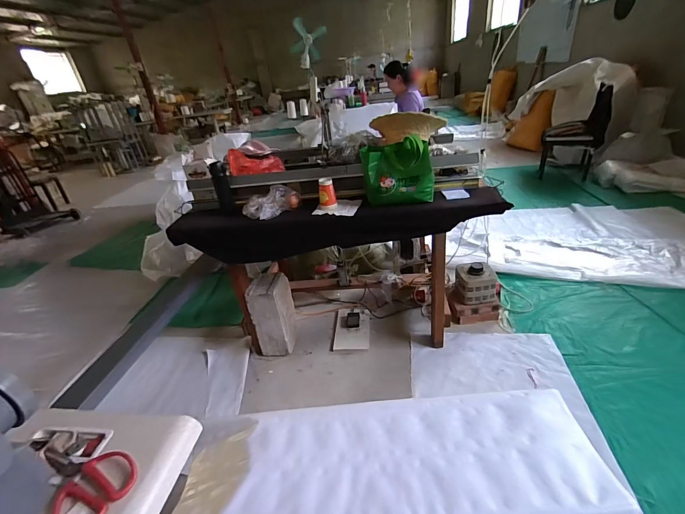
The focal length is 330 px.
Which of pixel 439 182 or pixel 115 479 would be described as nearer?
pixel 115 479

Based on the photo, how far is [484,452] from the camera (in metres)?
0.670

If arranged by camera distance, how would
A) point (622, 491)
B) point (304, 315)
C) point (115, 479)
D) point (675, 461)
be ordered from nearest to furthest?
point (115, 479) < point (622, 491) < point (675, 461) < point (304, 315)

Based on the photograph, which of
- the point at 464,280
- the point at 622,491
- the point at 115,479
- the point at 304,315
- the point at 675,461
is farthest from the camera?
the point at 304,315

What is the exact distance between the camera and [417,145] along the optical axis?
1.140m

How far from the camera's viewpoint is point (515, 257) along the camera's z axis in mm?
2295

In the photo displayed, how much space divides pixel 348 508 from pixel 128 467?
1.271 ft

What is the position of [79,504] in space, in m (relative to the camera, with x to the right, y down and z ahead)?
(-0.366, 0.344, 0.458)

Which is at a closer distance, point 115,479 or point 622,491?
point 115,479

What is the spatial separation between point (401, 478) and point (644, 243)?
2.487 meters

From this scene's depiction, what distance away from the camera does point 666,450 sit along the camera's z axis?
1.060m

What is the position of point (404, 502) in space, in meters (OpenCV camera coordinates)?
(0.115, 0.456, 0.614)

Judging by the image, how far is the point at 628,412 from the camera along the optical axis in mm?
1168

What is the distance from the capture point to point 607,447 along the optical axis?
3.647 ft

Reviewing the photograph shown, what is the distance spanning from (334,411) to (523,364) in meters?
1.080

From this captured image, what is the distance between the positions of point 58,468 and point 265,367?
1169 millimetres

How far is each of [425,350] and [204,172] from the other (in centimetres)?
129.7

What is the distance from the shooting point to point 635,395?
47.68 inches

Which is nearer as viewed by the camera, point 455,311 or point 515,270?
point 455,311

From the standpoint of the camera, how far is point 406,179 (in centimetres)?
121.2

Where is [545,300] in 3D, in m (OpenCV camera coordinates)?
(1.130, 0.240, 1.830)

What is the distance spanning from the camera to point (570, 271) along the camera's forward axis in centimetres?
205.5

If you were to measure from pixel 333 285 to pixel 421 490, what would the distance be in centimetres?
135.9
